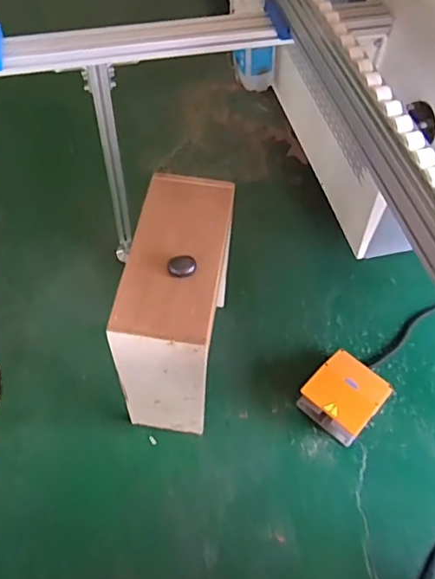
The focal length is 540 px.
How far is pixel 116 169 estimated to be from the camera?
1.531 m

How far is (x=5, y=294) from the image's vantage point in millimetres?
1805

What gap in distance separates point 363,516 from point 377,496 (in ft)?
0.239

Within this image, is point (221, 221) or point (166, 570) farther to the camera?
point (166, 570)

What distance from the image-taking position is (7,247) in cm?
183.7

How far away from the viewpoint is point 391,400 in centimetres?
175.4

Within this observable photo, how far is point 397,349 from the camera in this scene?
187.7 centimetres

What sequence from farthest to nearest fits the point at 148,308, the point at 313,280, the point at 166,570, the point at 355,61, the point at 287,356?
the point at 313,280
the point at 287,356
the point at 166,570
the point at 148,308
the point at 355,61

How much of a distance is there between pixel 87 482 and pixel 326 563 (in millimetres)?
676

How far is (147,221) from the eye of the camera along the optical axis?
123.5cm

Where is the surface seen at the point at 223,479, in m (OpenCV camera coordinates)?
(0.017, 0.530, 1.556)

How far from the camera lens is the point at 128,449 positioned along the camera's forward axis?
1.582m

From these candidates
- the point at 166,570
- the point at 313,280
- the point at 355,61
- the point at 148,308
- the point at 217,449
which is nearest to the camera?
the point at 355,61

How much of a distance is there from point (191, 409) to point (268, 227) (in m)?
0.862

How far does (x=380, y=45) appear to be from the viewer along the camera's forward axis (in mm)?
1426

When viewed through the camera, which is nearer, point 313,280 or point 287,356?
point 287,356

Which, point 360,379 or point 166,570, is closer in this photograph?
point 166,570

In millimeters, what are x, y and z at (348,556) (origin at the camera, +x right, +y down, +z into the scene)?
(346, 705, 1494)

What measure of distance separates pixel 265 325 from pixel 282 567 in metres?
0.688

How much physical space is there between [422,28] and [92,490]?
1.460 meters

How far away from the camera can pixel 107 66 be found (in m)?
1.241

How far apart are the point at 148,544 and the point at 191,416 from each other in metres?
0.342

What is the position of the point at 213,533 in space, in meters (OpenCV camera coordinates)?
(-0.012, 0.648, 1.485)
